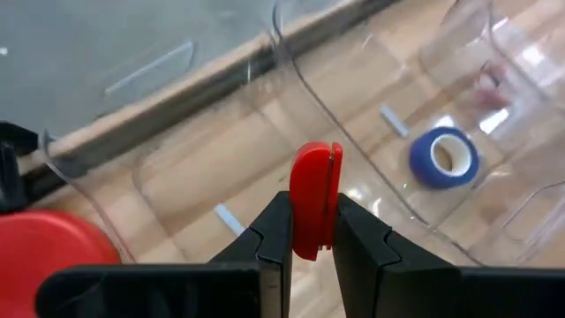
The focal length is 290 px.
1. Tell me: is the small red staple remover located at 315,199 closer to or farther from the camera than the blue tape roll located at 445,158?
closer
2. Which horizontal direction in the frame leads the small red staple remover located at 315,199 to the blue tape roll located at 445,158?
right
3. if the fingers only open to 0.2 inches, is the small red staple remover located at 315,199 narrow enough for them? True or false?
false
